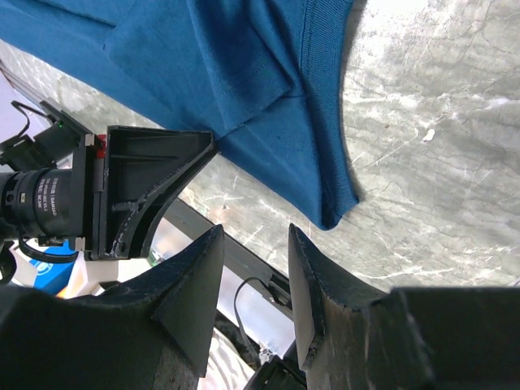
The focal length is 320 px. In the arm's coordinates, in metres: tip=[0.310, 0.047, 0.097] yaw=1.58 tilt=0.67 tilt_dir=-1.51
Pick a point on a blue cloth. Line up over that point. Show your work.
Blue cloth: pixel (246, 71)
Spot straight below the gripper: (347, 136)
Gap right in the picture ≈ -0.057 m
Gap up in the picture ≈ 0.033 m
Picture right, in the arm's axes = (cos(yaw), sin(yaw)) = (cos(1.58), sin(1.58)) = (-0.009, 1.000)
Picture up, in the arm's axes = (-sin(yaw), cos(yaw)) = (-1.000, -0.009)
Move = gap right × picture right + gap up × picture up = -0.057 × (-0.009, 1.000) + 0.033 × (-1.000, -0.009) = (-0.032, -0.057) m
Target = tip + move = (0.310, 0.047) + (-0.032, -0.057) = (0.278, -0.010) m
Distance to move = √((-0.032)² + (-0.057)²) = 0.065 m
Lined up already (within 0.02 m)? 0.065 ≥ 0.02, so no
